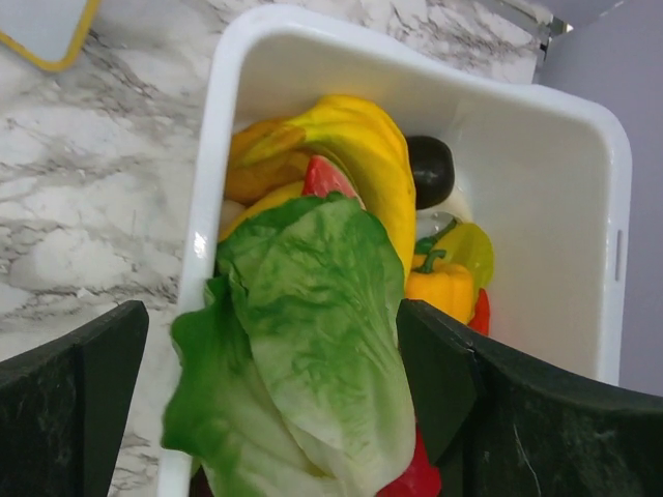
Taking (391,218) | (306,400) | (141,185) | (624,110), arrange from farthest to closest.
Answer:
1. (624,110)
2. (141,185)
3. (391,218)
4. (306,400)

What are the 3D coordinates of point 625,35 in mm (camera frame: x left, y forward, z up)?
(-304, 491, 222)

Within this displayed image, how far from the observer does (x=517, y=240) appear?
411mm

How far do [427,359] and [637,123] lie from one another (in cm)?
45.1

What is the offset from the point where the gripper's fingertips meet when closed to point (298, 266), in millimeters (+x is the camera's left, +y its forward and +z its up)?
(-4, 61, 11)

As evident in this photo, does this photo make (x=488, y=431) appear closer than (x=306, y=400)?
Yes

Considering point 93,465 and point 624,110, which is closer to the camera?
point 93,465

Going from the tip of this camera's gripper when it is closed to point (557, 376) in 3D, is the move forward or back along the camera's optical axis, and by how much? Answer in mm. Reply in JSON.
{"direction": "back", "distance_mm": 61}

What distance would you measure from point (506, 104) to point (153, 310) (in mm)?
304

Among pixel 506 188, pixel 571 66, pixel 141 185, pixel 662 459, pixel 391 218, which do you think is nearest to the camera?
pixel 662 459

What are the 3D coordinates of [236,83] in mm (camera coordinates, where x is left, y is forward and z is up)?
(50, 231, 86)

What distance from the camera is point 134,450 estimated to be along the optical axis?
1.102 feet

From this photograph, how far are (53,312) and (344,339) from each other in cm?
23.3

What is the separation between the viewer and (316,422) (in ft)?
0.687

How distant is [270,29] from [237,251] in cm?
12.1

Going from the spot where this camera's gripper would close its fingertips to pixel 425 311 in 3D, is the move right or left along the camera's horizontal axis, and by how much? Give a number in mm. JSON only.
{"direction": "right", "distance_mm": 46}

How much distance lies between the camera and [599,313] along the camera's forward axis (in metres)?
0.346

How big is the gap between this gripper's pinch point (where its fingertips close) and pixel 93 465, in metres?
0.068

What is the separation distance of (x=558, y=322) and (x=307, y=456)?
0.250 metres

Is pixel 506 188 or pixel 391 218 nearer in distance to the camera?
pixel 391 218

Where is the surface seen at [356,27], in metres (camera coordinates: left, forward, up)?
(-0.014, 0.264, 0.129)

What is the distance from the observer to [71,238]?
12.62 inches

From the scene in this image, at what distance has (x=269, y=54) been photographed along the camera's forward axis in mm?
254

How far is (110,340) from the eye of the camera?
111 mm

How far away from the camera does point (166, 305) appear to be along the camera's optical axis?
349mm

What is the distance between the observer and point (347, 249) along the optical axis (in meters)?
0.222

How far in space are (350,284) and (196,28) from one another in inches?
10.78
